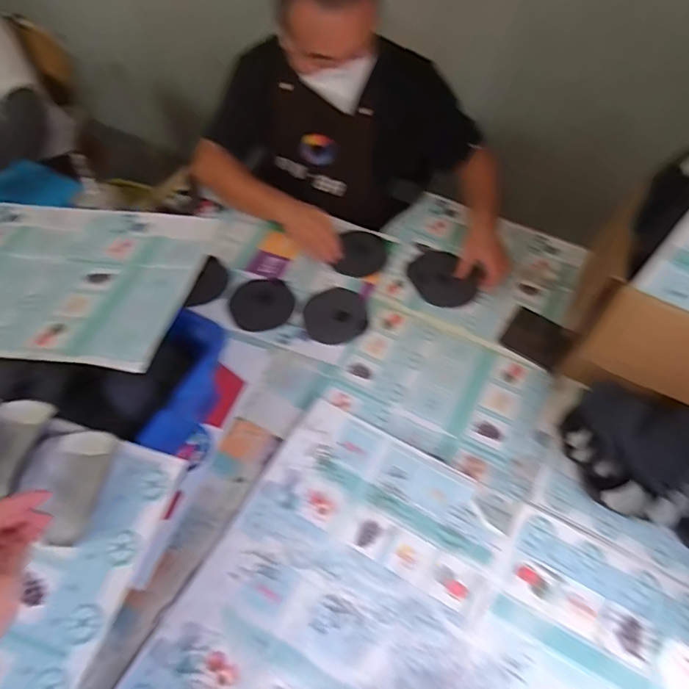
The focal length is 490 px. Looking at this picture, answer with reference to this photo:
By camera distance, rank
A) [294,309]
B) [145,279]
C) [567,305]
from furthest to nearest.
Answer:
[294,309] > [567,305] > [145,279]

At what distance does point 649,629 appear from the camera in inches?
28.26

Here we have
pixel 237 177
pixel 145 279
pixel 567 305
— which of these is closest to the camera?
pixel 145 279

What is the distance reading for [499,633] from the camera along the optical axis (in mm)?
709

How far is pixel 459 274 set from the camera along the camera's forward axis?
111.7 cm

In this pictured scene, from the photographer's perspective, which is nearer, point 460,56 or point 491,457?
point 491,457

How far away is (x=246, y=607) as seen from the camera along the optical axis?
719 millimetres

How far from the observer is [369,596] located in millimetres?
727

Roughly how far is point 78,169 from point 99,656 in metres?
0.869

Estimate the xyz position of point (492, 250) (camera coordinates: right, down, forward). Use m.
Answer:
(0.328, -0.209, 1.087)

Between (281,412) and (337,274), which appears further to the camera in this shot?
(337,274)

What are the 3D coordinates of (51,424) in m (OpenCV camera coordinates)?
(-0.394, 0.108, 0.661)

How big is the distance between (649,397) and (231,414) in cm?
73.2

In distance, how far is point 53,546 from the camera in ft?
1.946

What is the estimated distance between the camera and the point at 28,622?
557 millimetres

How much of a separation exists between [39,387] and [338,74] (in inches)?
31.12

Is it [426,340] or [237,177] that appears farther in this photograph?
[237,177]

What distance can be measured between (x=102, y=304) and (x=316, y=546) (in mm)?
513

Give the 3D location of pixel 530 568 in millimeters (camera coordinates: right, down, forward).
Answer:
(287, 346, 755)

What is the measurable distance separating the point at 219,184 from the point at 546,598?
1.182 metres

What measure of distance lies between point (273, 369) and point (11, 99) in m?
0.976

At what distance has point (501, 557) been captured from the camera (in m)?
0.763

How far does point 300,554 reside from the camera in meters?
0.761
